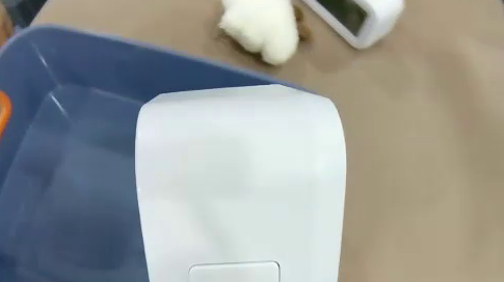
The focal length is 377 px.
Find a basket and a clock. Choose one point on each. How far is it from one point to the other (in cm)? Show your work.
Basket: pixel (52, 188), depth ≈ 31.4 cm
Clock: pixel (238, 208), depth ≈ 8.4 cm
Offset in the image plane ≈ 16.8 cm
Depth offset = 31.4 − 8.4 = 23.0 cm
Straight-line distance = √(offset in the image plane² + depth offset²) = √(16.8² + 23.0²) = 28.5 cm
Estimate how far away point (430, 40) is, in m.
0.405
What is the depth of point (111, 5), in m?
0.383
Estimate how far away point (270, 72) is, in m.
0.368
